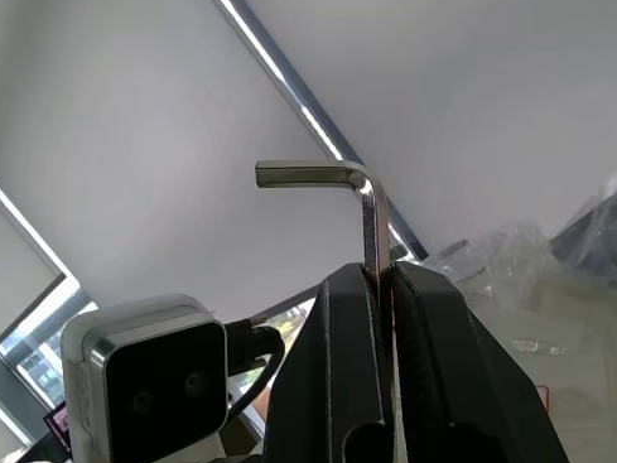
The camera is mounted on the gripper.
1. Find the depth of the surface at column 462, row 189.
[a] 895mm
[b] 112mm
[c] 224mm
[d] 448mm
[a]
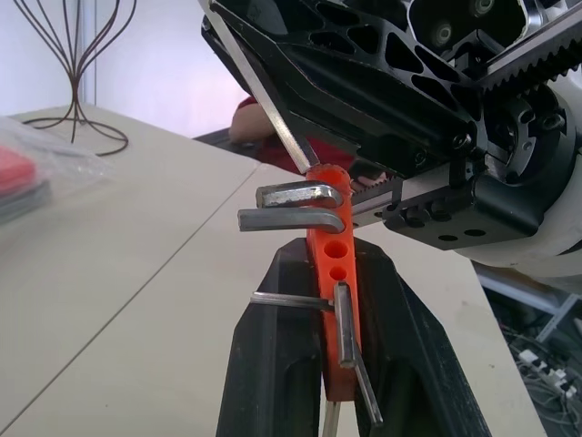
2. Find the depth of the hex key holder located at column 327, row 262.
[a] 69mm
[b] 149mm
[a]
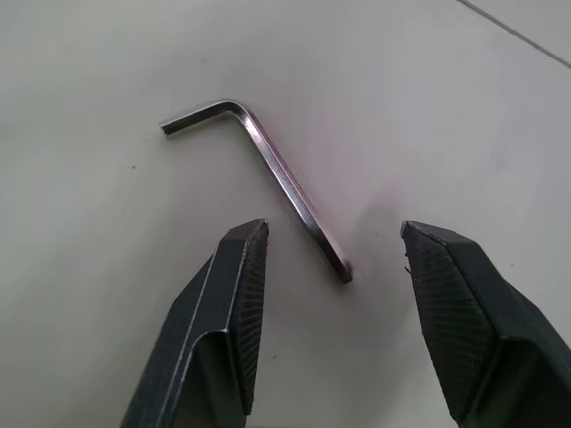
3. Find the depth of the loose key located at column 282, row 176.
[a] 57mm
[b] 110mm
[b]
